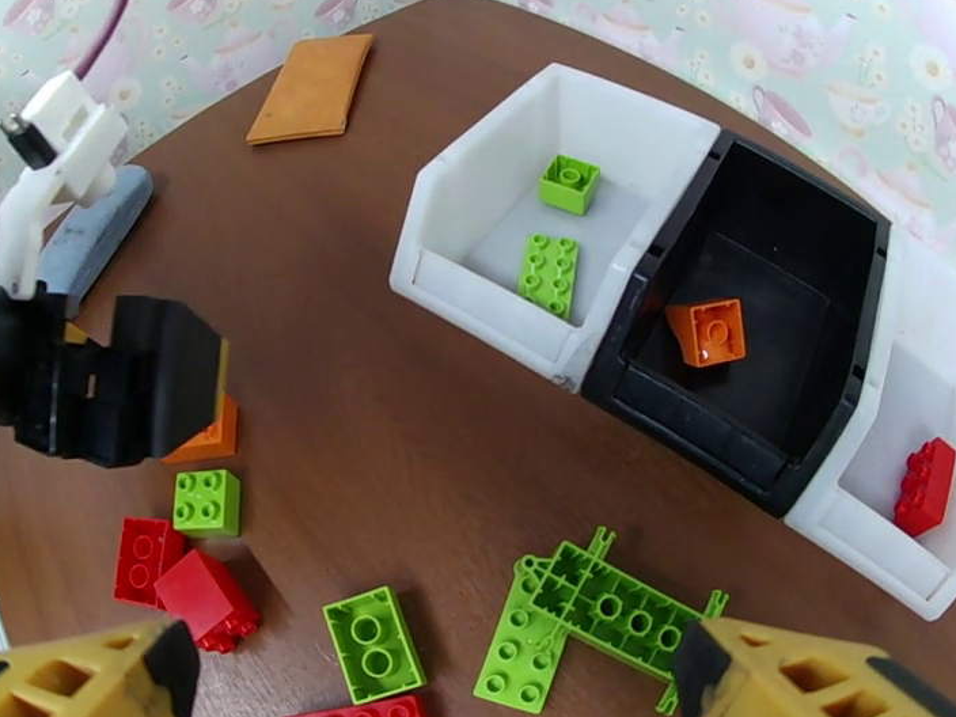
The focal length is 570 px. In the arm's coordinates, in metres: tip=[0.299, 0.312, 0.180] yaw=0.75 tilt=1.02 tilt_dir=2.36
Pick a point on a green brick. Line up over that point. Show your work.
Green brick: at (372, 642)
Spot straight below the gripper: (480, 675)
Error right in the image ≈ -0.047 m
Error up in the image ≈ 0.015 m
Image right, in the arm's axes = (cos(yaw), sin(yaw)) = (cos(0.75), sin(0.75)) = (0.732, 0.682)
Image up, in the arm's axes = (-sin(yaw), cos(yaw)) = (-0.682, 0.732)
Move = error right * image right + error up * image up = -0.047 * (0.732, 0.682) + 0.015 * (-0.682, 0.732) = (-0.045, -0.021) m
Goal = tip + move = (0.299, 0.312) + (-0.045, -0.021) = (0.254, 0.291) m
Length of the move = sqrt((-0.045)^2 + (-0.021)^2) = 0.050 m
Lined up before moving (within 0.02 m)? 0.050 >= 0.02, so no
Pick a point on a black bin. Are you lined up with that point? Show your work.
Black bin: at (687, 414)
Spot straight below the gripper: (480, 675)
Error right in the image ≈ 0.098 m
Error up in the image ≈ 0.107 m
Image right, in the arm's axes = (cos(yaw), sin(yaw)) = (cos(0.75), sin(0.75)) = (0.732, 0.682)
Image up, in the arm's axes = (-sin(yaw), cos(yaw)) = (-0.682, 0.732)
Move = error right * image right + error up * image up = 0.098 * (0.732, 0.682) + 0.107 * (-0.682, 0.732) = (-0.001, 0.145) m
Goal = tip + move = (0.299, 0.312) + (-0.001, 0.145) = (0.298, 0.457) m
Length of the move = sqrt((-0.001)^2 + 0.145^2) = 0.145 m
Lined up (within 0.02 m)? 0.145 >= 0.02, so no
